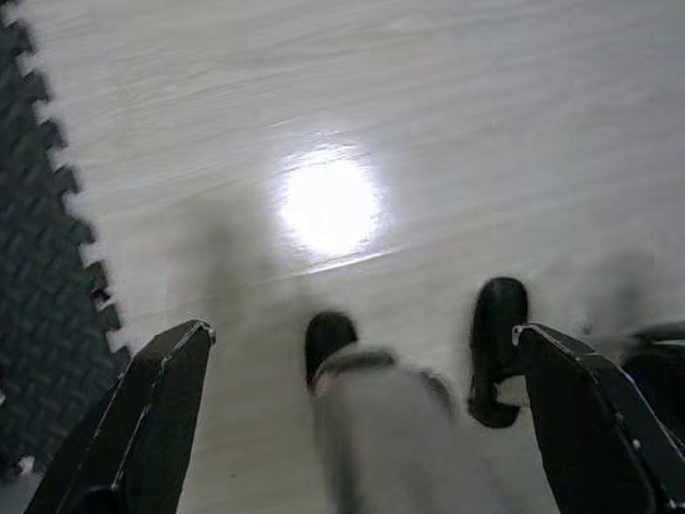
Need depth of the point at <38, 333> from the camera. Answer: 58.7 cm
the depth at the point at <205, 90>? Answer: 58.0 cm
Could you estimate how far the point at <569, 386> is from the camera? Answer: 8.9 cm
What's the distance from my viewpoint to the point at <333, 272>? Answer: 60.8 cm
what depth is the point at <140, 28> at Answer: 57.0 cm
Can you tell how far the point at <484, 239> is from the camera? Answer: 62.4 cm
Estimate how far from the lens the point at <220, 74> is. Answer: 58.1 cm
